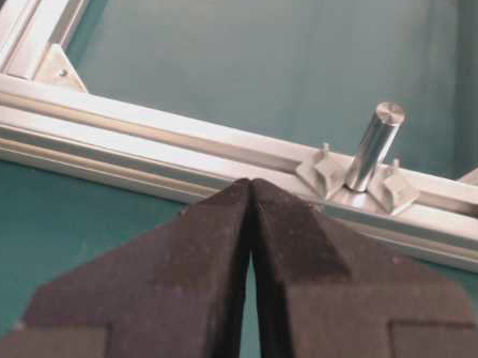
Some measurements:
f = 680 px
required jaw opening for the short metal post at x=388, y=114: 0.012m.
